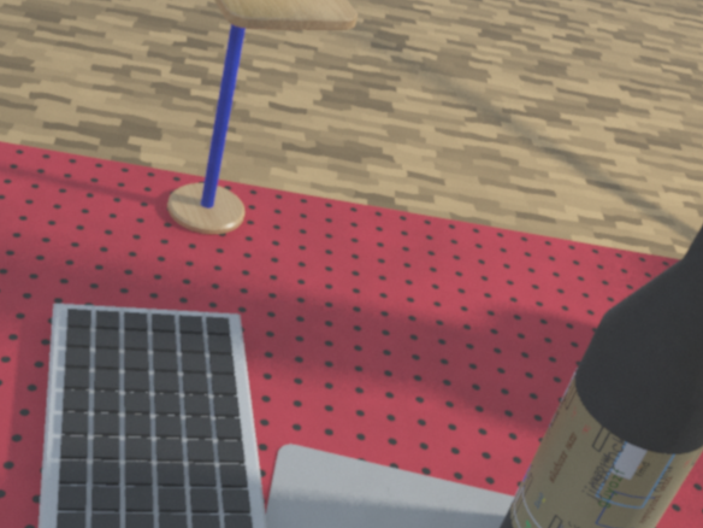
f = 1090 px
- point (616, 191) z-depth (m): 2.321
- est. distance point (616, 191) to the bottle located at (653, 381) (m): 1.845
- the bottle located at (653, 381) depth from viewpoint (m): 0.535
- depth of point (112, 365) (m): 0.703
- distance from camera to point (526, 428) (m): 0.771
